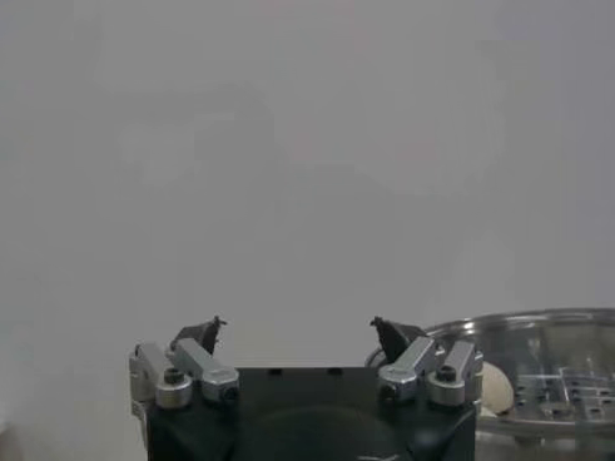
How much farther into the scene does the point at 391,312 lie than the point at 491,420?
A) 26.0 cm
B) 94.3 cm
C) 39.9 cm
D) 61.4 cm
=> C
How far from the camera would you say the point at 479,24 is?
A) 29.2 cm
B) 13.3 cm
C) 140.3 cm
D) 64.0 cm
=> D
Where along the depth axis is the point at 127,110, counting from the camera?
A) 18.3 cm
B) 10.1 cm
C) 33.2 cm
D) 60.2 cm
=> D
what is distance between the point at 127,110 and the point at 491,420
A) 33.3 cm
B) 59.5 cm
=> B
